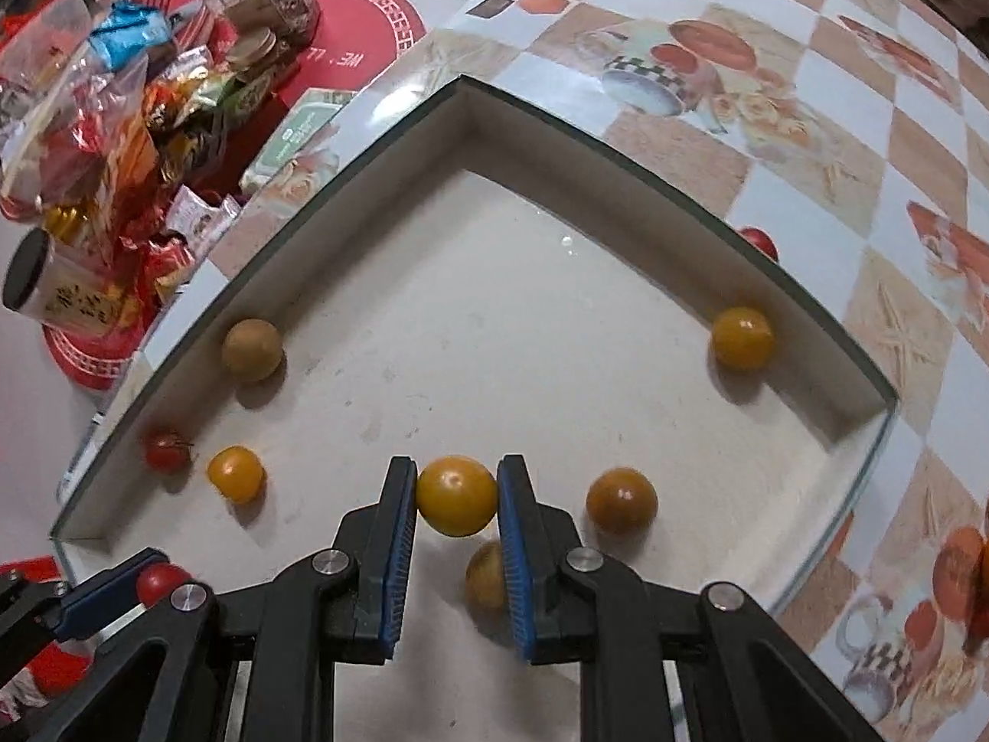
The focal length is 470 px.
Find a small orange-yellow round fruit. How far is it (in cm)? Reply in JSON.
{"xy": [455, 492], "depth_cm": 10.7}
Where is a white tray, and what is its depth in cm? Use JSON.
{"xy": [493, 285], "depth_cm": 17.6}
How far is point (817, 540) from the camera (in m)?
0.10
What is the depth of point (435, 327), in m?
0.18
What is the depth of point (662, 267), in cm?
16.4
